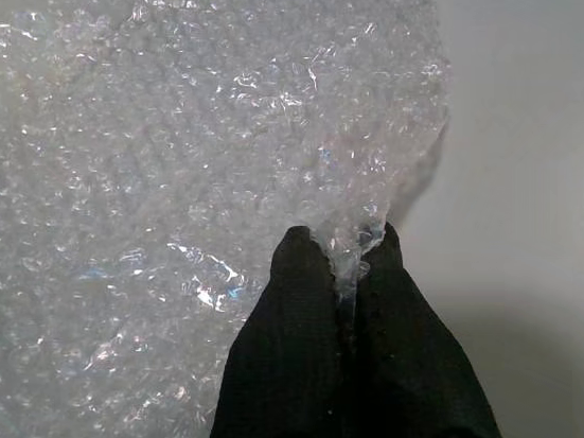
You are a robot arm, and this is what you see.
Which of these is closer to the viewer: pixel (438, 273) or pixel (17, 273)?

Pixel (438, 273).

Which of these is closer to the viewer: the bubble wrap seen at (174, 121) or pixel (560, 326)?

Pixel (560, 326).

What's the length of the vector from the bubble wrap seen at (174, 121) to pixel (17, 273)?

About 6.1 centimetres.

